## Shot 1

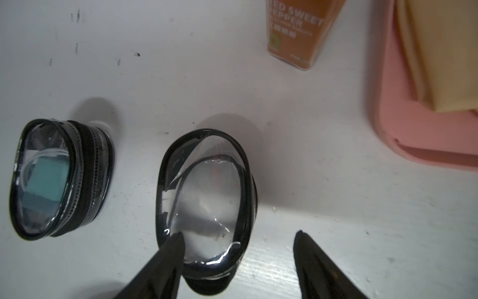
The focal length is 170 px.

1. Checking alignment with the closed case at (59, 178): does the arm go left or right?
left
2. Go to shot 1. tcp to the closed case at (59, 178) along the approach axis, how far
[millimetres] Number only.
56
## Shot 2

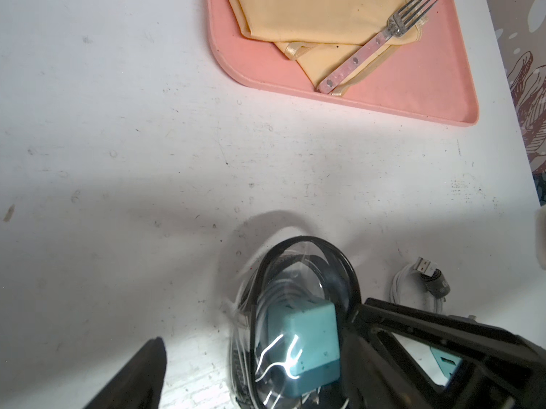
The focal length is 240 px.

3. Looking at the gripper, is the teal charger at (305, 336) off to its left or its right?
right
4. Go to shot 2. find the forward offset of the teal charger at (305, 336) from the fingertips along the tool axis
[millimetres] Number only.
35
